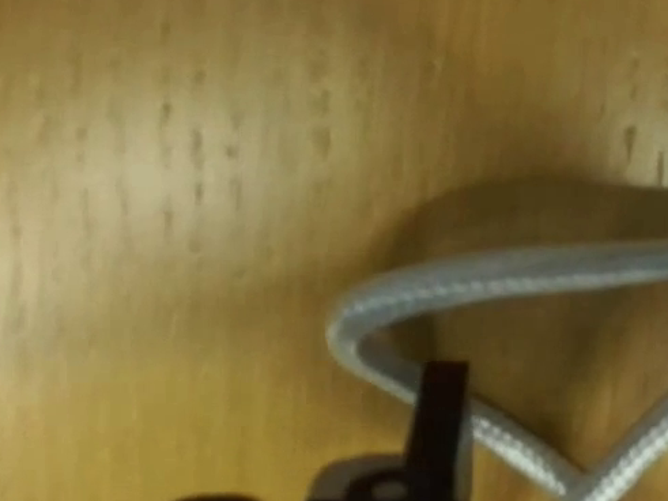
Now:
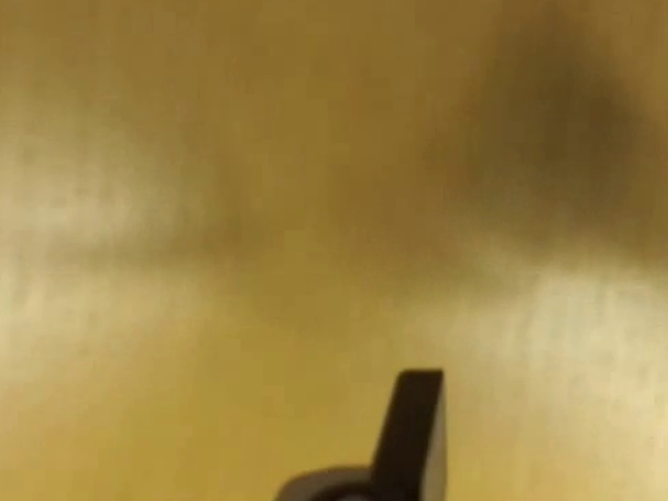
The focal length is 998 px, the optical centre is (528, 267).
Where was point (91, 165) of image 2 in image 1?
out of view
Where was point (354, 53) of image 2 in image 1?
out of view
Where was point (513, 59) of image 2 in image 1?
out of view
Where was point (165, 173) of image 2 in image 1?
out of view
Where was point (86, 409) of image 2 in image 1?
out of view
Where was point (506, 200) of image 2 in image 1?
out of view
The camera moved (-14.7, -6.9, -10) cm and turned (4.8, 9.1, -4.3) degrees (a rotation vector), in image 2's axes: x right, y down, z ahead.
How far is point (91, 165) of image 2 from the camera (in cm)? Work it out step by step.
Match in image 1: out of view, so can't triangulate
Depth by eye ~ 18.1 cm
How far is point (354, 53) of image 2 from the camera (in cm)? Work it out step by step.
Match in image 1: out of view, so can't triangulate
Depth by eye ~ 18.9 cm
